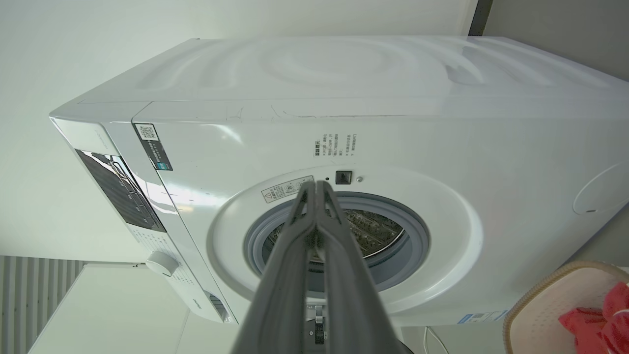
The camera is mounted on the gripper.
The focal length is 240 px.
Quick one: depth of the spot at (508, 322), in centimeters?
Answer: 46.3 cm.
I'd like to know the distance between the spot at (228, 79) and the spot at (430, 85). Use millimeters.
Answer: 295 mm.
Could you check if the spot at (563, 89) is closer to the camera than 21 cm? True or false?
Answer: False.
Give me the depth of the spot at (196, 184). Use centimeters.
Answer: 32.5 cm.
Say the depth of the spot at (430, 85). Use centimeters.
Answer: 34.0 cm.
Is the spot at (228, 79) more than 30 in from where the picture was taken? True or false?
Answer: False.
